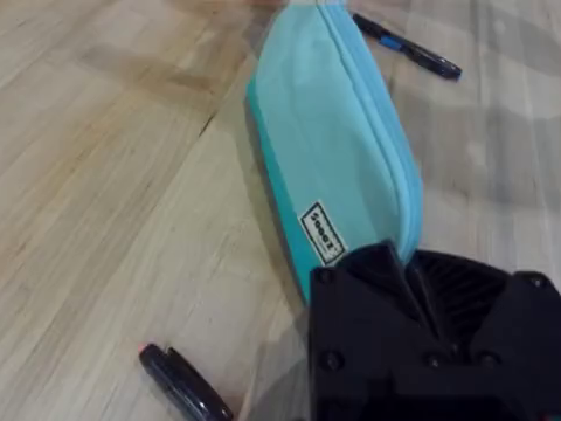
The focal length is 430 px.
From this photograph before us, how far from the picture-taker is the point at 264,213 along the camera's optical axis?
0.288 m

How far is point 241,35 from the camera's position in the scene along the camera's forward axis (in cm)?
40.3

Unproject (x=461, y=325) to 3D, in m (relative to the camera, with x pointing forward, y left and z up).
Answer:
(0.119, -0.052, -0.033)

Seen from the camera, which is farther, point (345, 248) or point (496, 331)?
point (345, 248)

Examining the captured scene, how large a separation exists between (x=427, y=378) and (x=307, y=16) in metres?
0.228

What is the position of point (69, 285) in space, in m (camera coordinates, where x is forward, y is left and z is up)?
(0.237, 0.114, -0.041)

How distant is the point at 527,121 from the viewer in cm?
41.4

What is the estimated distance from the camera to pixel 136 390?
0.212 metres

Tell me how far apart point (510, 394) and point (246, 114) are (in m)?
0.289

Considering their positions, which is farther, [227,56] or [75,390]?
[227,56]

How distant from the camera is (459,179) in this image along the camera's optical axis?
1.128 ft

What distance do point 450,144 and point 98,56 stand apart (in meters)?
0.303

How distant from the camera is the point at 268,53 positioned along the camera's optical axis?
29.5 cm

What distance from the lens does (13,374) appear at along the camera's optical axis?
0.207m

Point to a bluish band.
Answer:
(388, 42)

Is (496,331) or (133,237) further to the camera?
(133,237)

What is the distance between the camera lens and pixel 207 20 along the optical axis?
1.339ft

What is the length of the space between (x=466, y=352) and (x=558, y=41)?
1.923 feet

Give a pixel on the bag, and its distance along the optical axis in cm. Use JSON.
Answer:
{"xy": [330, 140], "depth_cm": 22.6}
